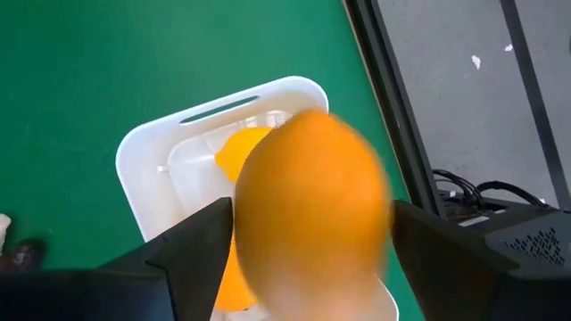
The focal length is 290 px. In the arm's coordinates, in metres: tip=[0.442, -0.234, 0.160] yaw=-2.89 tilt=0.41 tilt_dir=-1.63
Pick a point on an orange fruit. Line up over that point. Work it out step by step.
Orange fruit: pixel (311, 201)
Where the gripper would land: (315, 210)
Offset right in the image ≈ -0.006 m
Offset up in the image ≈ 0.006 m
Image right, in the arm's axes = (cos(yaw), sin(yaw)) = (cos(-2.89), sin(-2.89)) = (-0.969, -0.249)
Image up, in the arm's axes = (-sin(yaw), cos(yaw)) = (0.249, -0.969)
Move = offset right × image right + offset up × image up = -0.006 × (-0.969, -0.249) + 0.006 × (0.249, -0.969) = (0.007, -0.004) m
Goal = tip + move = (0.442, -0.234) + (0.007, -0.004) = (0.449, -0.238) m
Distance to move = √(0.007² + (-0.004)²) = 0.008 m
Already lined up (within 0.02 m)? 0.008 < 0.02, so yes
